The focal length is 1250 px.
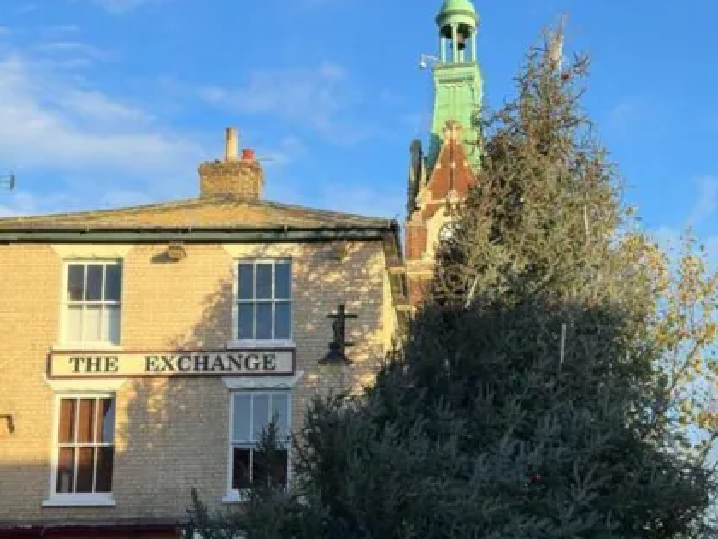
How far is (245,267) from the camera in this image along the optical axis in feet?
76.0

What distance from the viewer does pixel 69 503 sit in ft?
71.6

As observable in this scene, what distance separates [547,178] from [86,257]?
8.53m

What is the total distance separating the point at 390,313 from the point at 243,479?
4570 millimetres

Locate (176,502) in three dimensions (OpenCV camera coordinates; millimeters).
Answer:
(-3155, 4047, 21732)

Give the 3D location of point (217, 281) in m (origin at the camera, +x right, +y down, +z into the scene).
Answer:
(-2.54, 0.24, 22.99)

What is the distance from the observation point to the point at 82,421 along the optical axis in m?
22.5

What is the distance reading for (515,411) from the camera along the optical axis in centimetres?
1446

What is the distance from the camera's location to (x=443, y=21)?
48213 millimetres

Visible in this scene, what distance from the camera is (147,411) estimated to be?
2233 centimetres

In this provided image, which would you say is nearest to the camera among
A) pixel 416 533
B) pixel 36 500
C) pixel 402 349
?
pixel 416 533

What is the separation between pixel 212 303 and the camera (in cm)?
2286

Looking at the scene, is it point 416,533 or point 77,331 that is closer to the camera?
point 416,533

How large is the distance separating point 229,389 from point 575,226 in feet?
22.3

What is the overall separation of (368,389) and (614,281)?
23.9ft

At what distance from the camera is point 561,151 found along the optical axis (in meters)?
23.9

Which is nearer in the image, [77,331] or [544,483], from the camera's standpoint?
[544,483]

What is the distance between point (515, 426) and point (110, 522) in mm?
9752

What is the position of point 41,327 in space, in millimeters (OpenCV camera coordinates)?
(-5673, 1071, 22902)

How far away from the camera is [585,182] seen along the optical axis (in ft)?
77.7

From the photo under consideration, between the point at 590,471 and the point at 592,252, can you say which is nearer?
the point at 590,471

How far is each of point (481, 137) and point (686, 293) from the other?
19.7ft

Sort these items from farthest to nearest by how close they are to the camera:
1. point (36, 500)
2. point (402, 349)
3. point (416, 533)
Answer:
1. point (36, 500)
2. point (402, 349)
3. point (416, 533)
